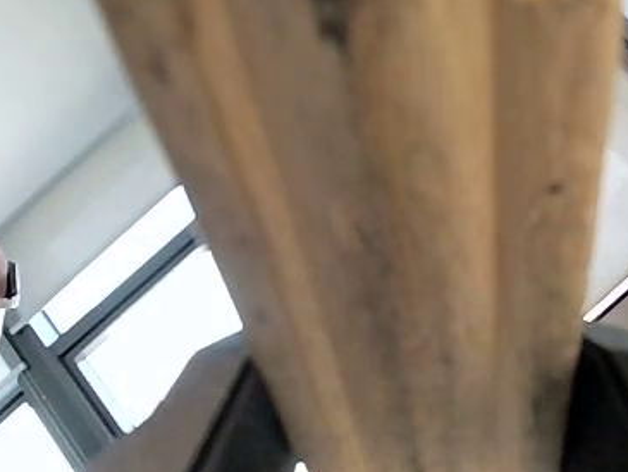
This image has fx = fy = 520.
| the leg located at (389, 219) to the spot at pixel (535, 416) dist | 0.037 metres. |
| depth of the leg located at (389, 219) | 0.059 metres. |
| the spot at pixel (243, 369) distance to camera | 0.071 metres. |
| lens-to-spot at pixel (248, 235) distance | 0.064 metres. |
